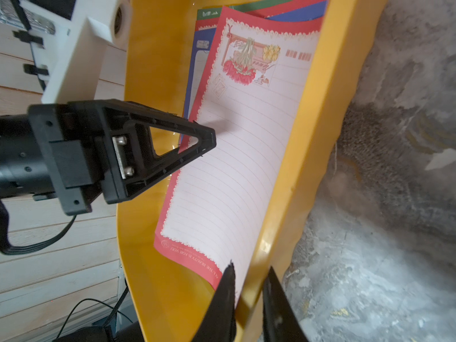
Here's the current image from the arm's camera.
Give me the fingertip distance to the yellow storage box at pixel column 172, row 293.
(A) 7 inches (B) 15 inches

(A)

Along the approach direction, how far must the gripper still advance to reach the paper at pixel column 260, row 57?
(A) 18 inches (B) 9 inches (C) 5 inches (D) 36 inches

(C)

In the wrist view, how should the gripper be shifted to sit in line with the paper at pixel column 260, row 57?
(A) right 0 inches / up 4 inches (B) right 0 inches / down 4 inches

(A)

